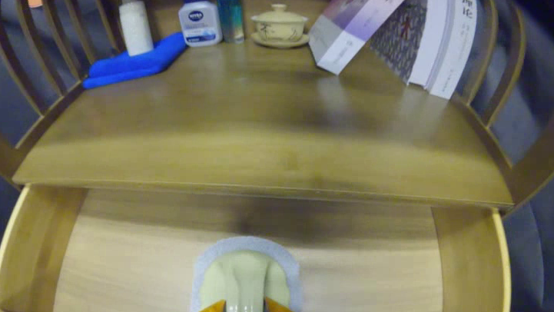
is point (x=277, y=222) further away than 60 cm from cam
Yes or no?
No.
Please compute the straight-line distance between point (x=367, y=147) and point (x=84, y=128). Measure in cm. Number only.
28.0
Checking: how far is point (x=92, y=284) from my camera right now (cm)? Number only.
19.0
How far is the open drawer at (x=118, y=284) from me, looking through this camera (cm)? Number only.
19.6
